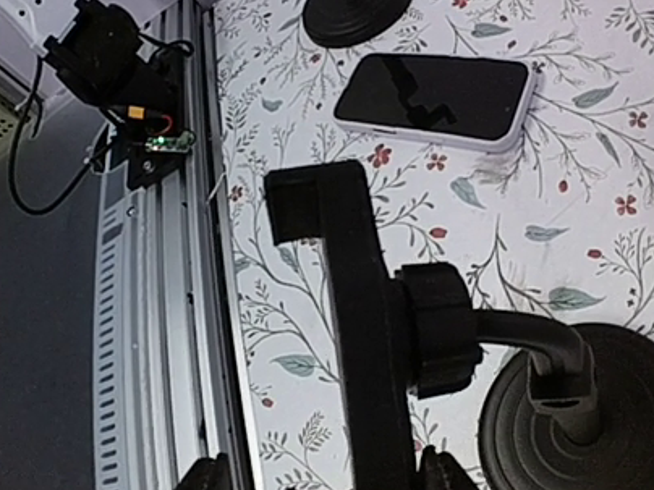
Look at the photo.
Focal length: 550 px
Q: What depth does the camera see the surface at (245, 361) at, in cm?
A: It's about 37.6 cm away.
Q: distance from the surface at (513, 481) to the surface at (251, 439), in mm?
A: That's roughly 171 mm.
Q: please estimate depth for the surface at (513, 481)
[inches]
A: It's 9.9 in away.
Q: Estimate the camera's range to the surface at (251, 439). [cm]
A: 34.6 cm or so.
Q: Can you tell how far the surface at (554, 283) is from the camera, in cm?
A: Estimated at 29.6 cm.
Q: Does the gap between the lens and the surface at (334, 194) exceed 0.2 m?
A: nope
